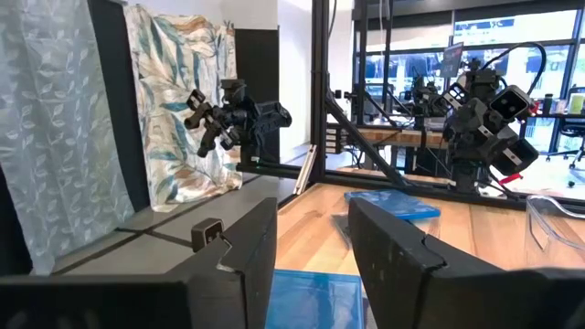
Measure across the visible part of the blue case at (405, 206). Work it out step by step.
True span ~ 19.0 cm
Endpoints: (360, 192), (437, 217)
Span in pixels = sqrt((437 - 360)**2 + (217 - 192)**2) = 81 px
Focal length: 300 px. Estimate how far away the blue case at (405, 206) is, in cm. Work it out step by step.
Distance = focal length * true span / span in pixels = 300 * 19.0 / 81 = 70.4 cm
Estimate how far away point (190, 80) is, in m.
2.726
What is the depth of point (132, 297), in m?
0.033
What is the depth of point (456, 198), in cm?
67.7
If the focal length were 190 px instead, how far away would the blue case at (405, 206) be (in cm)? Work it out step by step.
Distance = focal length * true span / span in pixels = 190 * 19.0 / 81 = 44.6 cm
